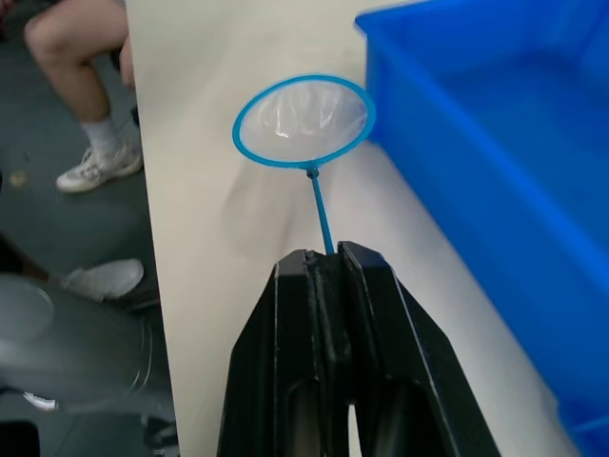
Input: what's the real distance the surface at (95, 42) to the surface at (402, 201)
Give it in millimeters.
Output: Straight line: 994 millimeters.
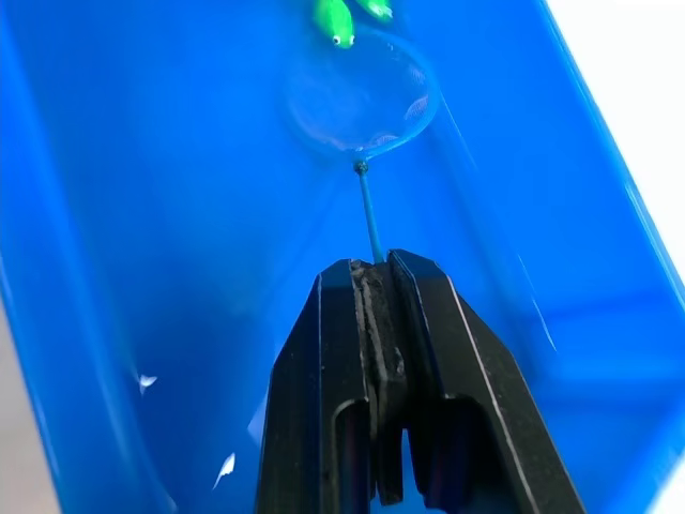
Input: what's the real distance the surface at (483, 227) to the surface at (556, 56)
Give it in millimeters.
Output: Straight line: 71 millimeters.
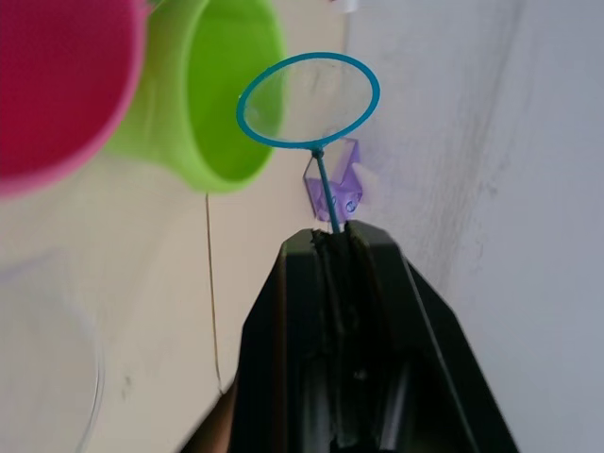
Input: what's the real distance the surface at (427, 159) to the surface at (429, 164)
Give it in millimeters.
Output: Straight line: 10 millimeters.
